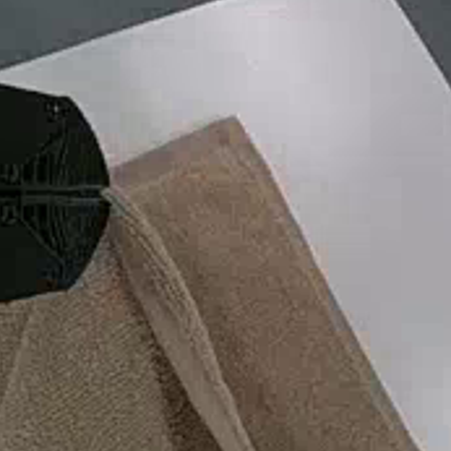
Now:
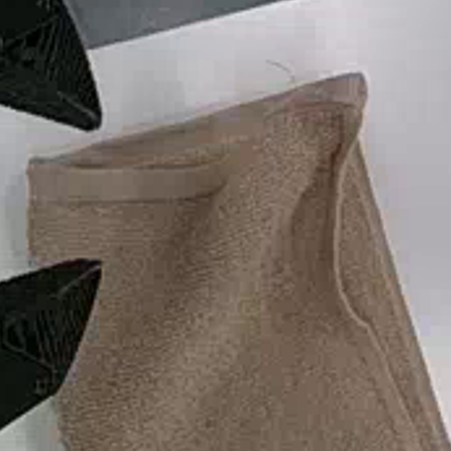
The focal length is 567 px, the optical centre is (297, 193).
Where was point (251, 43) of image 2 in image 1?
[159, 47]
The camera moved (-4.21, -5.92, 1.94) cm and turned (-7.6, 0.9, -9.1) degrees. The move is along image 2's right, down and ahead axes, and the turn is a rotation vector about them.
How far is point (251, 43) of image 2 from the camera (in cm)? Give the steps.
Match in image 1: (159, 47)
Lens distortion: small
Without the rotation = (159, 47) rotated by (7.6, -0.9, 9.1) degrees = (175, -59)
Disparity in y = -59 - 43 = -102 px
Pixels from centre = -59 - 193 = -252 px
Depth = (focal length * move down - pixels from centre * move ahead) / disparity = (567 * (-5.92) - (-252) * 1.94) / (-102) = (-3356.64 - (-488.88)) / (-102) = -2867.76 / (-102) = 28.1 cm
